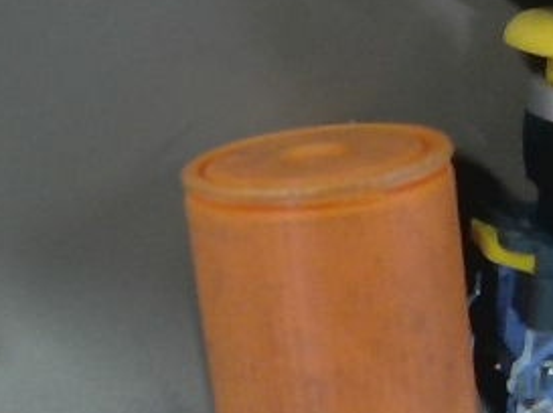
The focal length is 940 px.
[request] How far away does pixel 23,219 sit from the point where this was shot?
[reply] 0.182 m
[request] Is it more than 0.4 m from the camera to pixel 65,331? (yes/no)
[reply] no
[request] what is distance of pixel 94,118 to the camera
[reply] 0.179 m
[request] How far is pixel 31,385 from me, looking through this camera?
[reply] 0.191 m
[request] What is the distance between the camera and pixel 412,96?
[reply] 0.186 m
[request] Straight-line distance, pixel 31,385 to pixel 264,9?
[reply] 0.089 m
